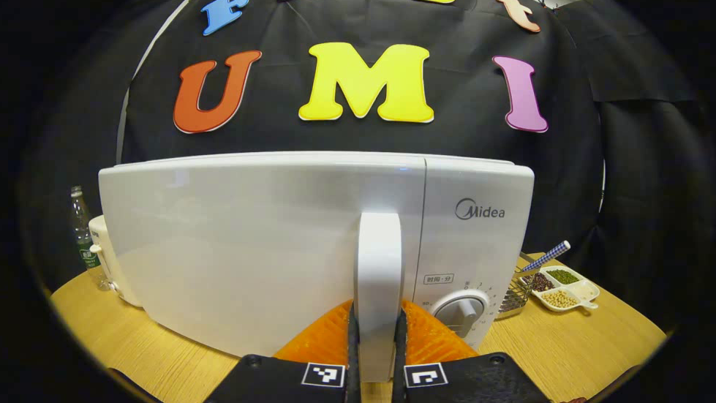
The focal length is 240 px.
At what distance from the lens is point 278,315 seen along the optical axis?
0.14 m

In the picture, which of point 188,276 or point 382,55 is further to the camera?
point 382,55

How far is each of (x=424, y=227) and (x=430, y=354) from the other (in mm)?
70

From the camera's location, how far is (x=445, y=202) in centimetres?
10.9

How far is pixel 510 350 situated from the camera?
0.17 metres

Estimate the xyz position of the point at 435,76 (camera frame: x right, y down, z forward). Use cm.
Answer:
(19.6, -37.8, 51.2)

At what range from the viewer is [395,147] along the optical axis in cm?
53.7

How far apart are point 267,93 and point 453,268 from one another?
61.8 cm

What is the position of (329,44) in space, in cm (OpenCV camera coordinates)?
(-9.1, -49.0, 50.8)

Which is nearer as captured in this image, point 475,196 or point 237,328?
point 475,196

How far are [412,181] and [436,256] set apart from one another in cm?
4.7

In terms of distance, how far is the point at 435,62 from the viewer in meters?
0.51

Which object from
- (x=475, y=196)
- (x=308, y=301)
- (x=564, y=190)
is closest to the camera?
(x=475, y=196)

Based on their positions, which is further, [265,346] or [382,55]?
[382,55]

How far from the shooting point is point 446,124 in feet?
1.71

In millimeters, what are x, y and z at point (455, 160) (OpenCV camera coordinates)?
(48, -24, 109)

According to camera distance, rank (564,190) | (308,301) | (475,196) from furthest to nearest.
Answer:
(564,190) > (308,301) > (475,196)

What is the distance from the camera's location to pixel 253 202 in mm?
119

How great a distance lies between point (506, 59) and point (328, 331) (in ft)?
2.64

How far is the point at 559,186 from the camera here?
19.36 inches

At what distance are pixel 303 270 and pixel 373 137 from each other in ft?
1.55

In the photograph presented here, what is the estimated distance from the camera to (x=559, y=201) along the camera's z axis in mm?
496

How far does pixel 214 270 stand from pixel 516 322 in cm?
34.9
